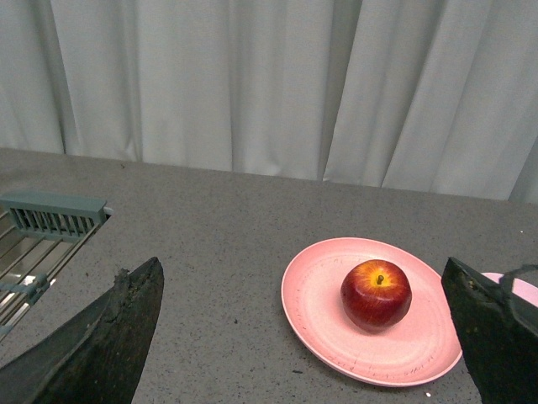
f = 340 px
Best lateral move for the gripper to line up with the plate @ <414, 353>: right.
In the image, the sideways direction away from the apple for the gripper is left.
